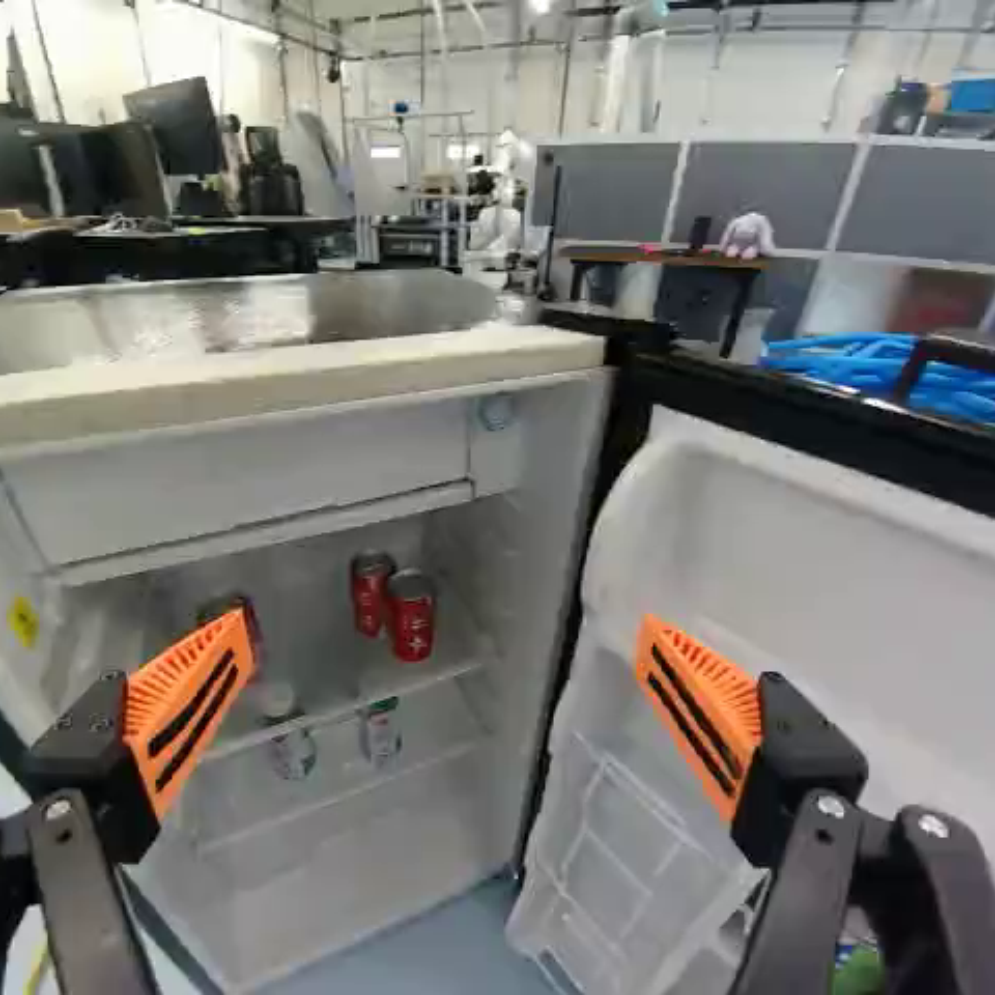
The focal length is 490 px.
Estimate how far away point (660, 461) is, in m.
0.303
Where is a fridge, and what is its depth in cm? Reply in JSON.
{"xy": [40, 517], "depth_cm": 32.1}
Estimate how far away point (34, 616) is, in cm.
33.1
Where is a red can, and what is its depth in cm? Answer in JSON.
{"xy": [372, 569], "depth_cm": 59.9}
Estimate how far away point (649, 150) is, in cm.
269.7
